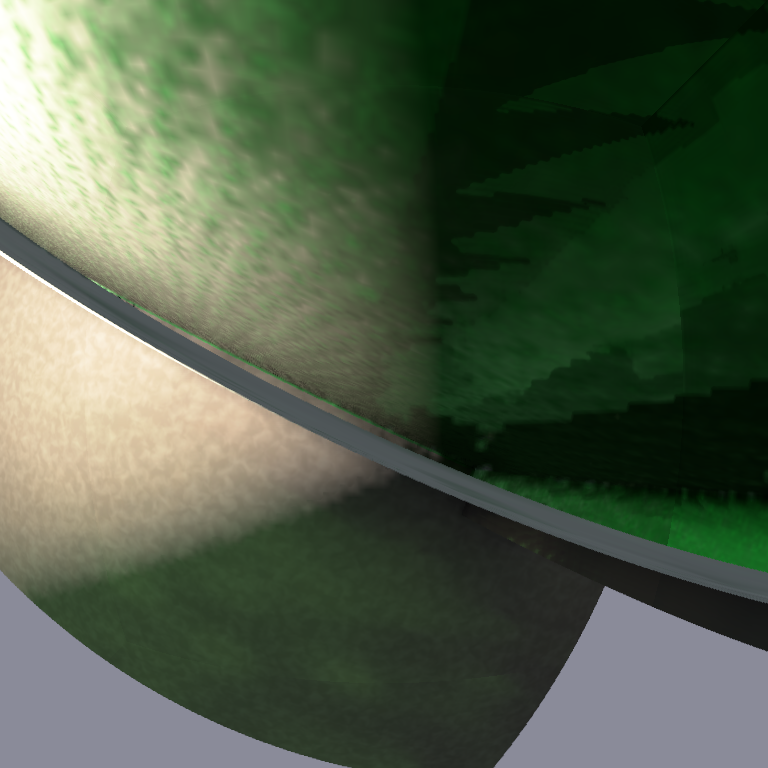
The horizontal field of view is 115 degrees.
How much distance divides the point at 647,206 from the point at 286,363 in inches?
33.60

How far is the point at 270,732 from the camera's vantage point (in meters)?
1.017

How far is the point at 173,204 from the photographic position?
284 mm

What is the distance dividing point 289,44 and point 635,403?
1.060ft

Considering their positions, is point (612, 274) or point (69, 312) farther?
point (69, 312)

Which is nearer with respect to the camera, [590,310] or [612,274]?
[612,274]

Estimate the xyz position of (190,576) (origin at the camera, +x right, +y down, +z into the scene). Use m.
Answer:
(-0.682, 0.678, 1.104)

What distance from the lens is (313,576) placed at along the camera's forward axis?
1.163 m

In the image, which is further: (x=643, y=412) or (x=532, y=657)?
(x=532, y=657)

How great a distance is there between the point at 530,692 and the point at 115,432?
196.7 cm

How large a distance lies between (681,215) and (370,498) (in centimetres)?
122.3

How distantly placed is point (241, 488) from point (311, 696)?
85.4 cm

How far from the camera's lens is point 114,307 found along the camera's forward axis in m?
0.024

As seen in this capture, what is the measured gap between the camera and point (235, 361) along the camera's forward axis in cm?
124.8

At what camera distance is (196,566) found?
1.114 m

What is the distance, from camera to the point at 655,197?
10.2cm

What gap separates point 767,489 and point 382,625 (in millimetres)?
1241

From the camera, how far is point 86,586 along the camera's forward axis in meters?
1.025

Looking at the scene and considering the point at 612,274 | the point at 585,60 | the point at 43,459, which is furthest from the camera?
the point at 43,459

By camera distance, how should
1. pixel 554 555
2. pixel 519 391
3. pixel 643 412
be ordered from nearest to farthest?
pixel 643 412, pixel 519 391, pixel 554 555

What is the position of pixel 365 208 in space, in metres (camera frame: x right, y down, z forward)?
(-0.010, -0.098, 0.197)

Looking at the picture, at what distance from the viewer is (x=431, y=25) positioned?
0.081 metres

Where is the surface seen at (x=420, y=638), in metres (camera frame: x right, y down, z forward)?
(0.132, 0.922, 1.164)
